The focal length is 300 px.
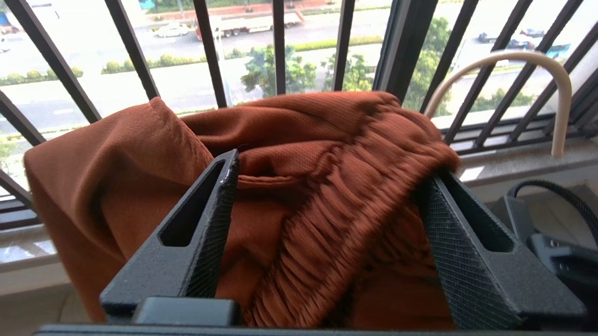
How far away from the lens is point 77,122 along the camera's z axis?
70.5 cm

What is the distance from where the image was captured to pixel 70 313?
935 mm

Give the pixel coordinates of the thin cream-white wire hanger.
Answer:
[564, 93]

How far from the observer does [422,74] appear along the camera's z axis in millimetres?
780

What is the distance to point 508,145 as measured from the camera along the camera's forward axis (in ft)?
3.374

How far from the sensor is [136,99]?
0.695 m

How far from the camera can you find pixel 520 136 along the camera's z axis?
104.4 cm

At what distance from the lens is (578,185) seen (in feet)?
3.680
